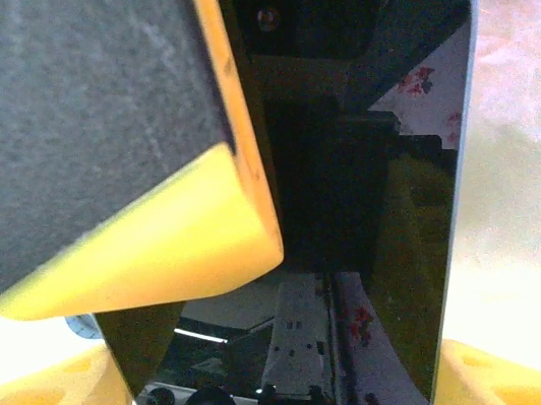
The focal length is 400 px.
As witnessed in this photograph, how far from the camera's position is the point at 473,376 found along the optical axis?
0.072m

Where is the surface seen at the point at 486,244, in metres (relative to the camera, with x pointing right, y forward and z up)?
(0.087, 0.159, -0.017)

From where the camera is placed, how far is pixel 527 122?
154mm

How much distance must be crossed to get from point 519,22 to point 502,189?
0.209ft

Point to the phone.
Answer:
(370, 171)

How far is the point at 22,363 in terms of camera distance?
16.4 centimetres

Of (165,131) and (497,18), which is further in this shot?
(497,18)

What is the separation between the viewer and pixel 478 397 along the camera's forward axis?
0.220ft

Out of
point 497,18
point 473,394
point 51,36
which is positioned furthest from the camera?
point 497,18

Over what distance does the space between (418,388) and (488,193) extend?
9.9 centimetres

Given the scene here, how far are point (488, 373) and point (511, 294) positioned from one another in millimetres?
105

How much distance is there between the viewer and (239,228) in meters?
0.045

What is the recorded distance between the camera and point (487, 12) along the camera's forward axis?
0.150m

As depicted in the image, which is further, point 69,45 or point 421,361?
point 421,361

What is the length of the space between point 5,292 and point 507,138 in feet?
0.556

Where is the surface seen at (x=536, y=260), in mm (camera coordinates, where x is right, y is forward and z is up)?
(109, 159, -24)

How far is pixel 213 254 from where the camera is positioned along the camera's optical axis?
0.158ft

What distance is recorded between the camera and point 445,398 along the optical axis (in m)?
0.080
